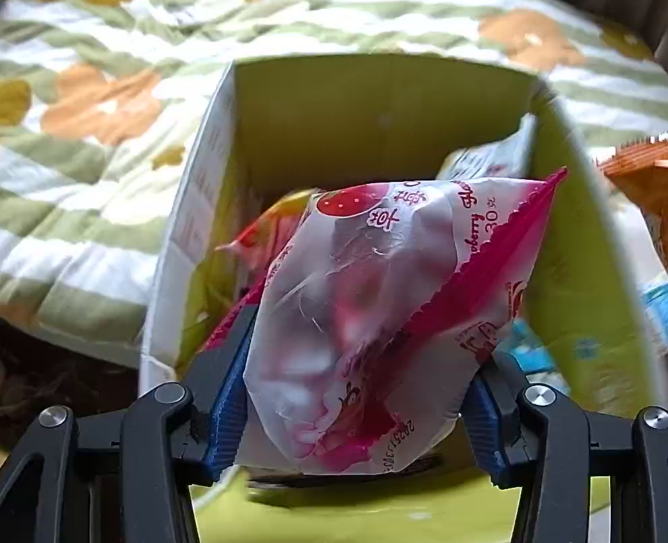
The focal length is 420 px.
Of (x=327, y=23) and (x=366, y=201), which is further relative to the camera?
(x=327, y=23)

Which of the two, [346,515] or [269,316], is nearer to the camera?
[269,316]

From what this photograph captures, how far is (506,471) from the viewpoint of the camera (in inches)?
2.65

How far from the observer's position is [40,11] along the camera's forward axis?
2.187ft

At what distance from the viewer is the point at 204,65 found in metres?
0.77

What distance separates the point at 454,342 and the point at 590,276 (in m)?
0.21

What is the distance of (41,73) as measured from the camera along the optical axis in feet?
2.07

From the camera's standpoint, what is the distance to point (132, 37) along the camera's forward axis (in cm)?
77.1

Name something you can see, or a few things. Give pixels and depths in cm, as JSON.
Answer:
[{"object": "open green-lined cardboard box", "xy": [377, 108], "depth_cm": 32.5}]

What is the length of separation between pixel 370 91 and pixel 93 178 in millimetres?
545

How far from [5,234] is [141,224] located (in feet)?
0.84

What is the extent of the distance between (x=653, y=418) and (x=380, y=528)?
16.7 centimetres

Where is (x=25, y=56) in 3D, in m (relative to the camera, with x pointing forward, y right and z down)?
(0.629, -0.694, -0.438)

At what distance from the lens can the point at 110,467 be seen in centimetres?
7.0

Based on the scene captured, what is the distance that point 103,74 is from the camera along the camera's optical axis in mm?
707

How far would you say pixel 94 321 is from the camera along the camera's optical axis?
51.6 centimetres

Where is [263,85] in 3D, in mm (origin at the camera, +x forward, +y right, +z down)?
(297, -57, -144)

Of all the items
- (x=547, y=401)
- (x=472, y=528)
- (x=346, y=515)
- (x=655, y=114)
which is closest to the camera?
(x=547, y=401)
